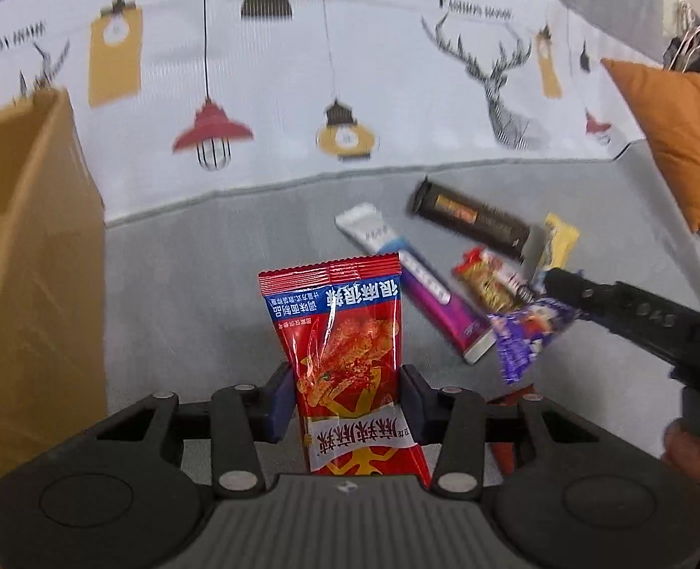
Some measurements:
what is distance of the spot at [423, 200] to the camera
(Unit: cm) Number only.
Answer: 33.4
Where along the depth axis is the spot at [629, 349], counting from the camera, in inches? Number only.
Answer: 11.2
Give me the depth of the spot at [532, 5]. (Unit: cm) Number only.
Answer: 41.8
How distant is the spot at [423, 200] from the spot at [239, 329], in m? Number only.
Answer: 0.199
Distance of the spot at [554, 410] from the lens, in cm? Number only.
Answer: 8.1
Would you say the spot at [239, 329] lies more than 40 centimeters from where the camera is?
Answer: No.
